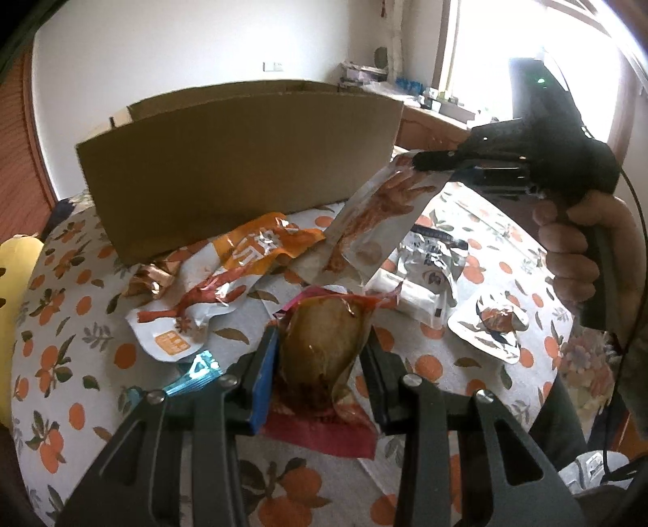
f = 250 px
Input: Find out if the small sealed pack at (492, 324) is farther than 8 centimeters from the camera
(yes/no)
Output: Yes.
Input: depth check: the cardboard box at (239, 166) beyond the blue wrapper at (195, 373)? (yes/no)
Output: Yes.
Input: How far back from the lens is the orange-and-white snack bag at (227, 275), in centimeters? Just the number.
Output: 16.5
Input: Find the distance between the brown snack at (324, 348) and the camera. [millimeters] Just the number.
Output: 97
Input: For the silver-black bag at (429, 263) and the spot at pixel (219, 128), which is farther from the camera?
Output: silver-black bag at (429, 263)
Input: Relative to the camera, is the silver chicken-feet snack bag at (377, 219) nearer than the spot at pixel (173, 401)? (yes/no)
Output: No.
